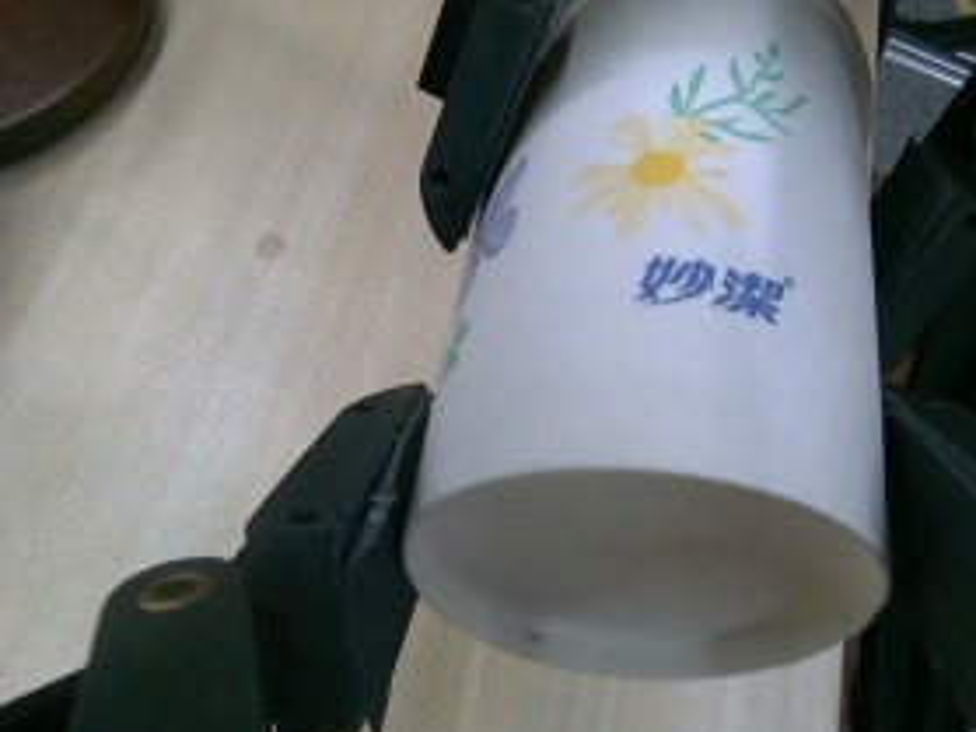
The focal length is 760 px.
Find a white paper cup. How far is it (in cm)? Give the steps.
Position in the image: (641, 541)
Endpoints: (460, 322), (872, 322)
Apparent span = 872 - 460 = 412 px
True span: about 4.2 cm
Distance = focal length * true span / apparent span = 760 * 4.2 / 412 = 7.7 cm
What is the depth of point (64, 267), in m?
0.15
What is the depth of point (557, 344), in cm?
6.6
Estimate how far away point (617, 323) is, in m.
0.07
